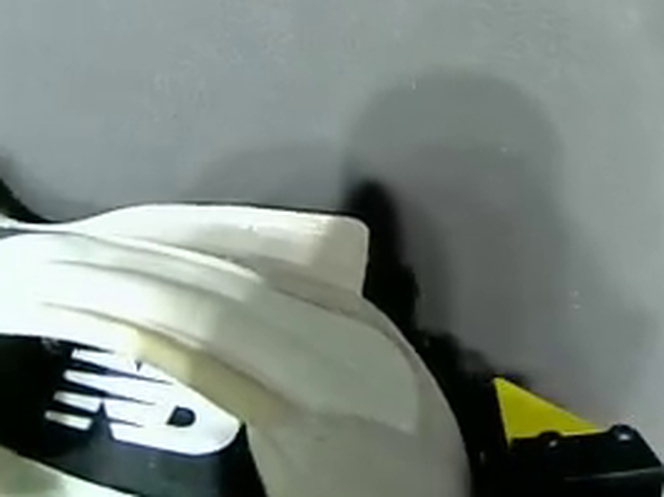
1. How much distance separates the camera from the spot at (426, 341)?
That's 16.6 centimetres.
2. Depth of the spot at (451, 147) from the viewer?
About 15.9 centimetres.
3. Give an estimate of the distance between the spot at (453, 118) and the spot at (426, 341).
Just about 7.2 centimetres.
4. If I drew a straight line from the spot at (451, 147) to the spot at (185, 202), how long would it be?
~8.9 centimetres
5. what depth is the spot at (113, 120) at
That's 17.1 centimetres.
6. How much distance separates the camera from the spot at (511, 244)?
It's about 16.0 centimetres away.
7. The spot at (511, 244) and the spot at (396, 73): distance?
About 6.6 centimetres.
